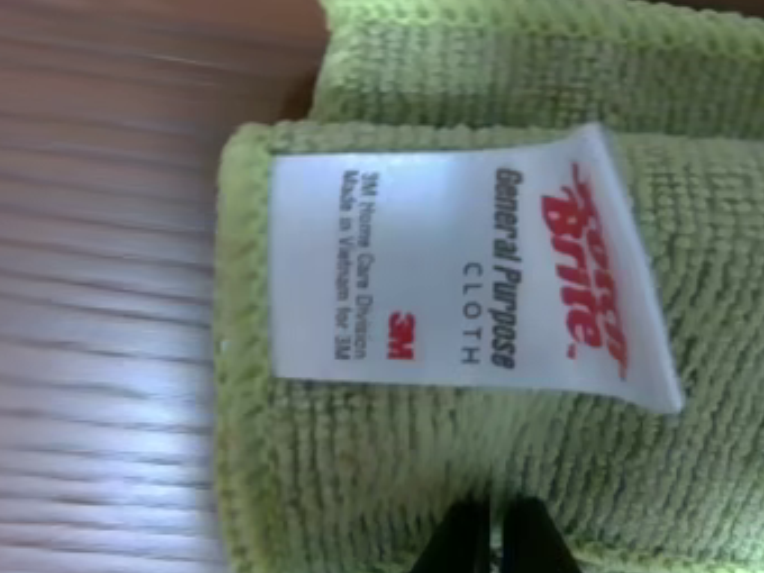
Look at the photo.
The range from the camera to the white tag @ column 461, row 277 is 8.1 cm.
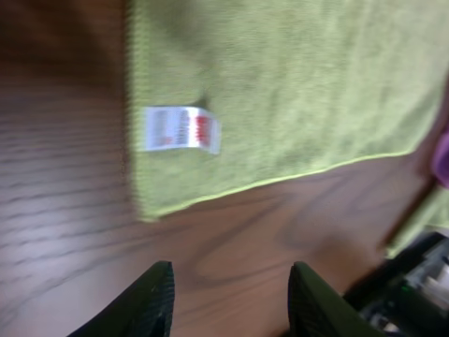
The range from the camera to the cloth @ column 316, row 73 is 19.3 cm.
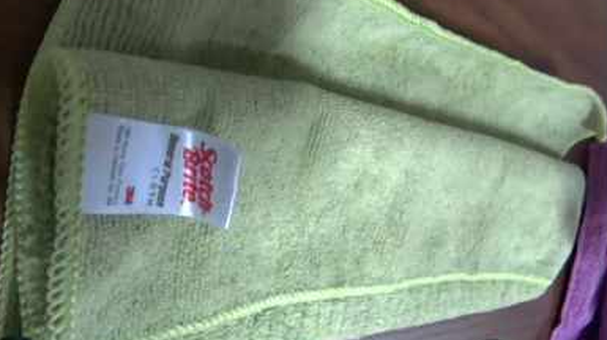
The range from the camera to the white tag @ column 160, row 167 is 11.8 cm.
